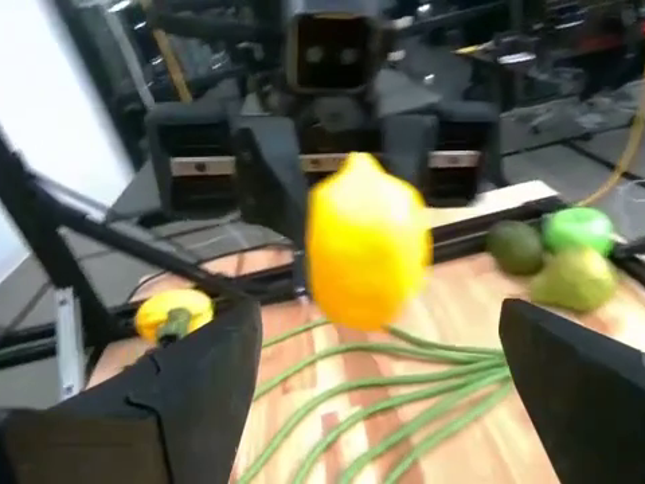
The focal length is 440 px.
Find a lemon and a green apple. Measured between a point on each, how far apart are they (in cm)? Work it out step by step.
Lemon: at (190, 300), depth ~ 59.8 cm
Green apple: at (577, 227), depth ~ 54.7 cm
Gap across the image ~ 51.8 cm
Depth gap = 59.8 - 54.7 = 5.1 cm
Distance = sqrt(gap across the image**2 + depth gap**2) = sqrt(51.8**2 + 5.1**2) = 52.1 cm
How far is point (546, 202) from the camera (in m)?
0.70
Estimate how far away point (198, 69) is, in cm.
324.0
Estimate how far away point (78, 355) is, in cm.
59.3
